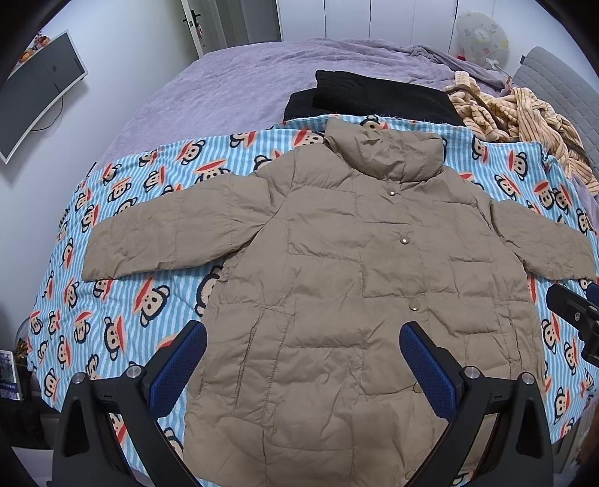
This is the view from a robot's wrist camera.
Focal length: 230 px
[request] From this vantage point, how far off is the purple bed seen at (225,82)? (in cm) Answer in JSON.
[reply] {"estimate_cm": 66.3}
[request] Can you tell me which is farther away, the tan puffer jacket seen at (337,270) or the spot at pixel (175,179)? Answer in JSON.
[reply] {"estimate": "spot at pixel (175,179)"}
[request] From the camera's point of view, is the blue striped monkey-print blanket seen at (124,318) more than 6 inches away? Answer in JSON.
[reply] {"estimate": true}
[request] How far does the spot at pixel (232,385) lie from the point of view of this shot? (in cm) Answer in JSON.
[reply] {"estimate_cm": 24.2}
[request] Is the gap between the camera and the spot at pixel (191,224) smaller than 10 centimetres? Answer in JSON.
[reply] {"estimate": false}
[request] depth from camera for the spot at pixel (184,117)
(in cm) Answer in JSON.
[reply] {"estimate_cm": 57.6}
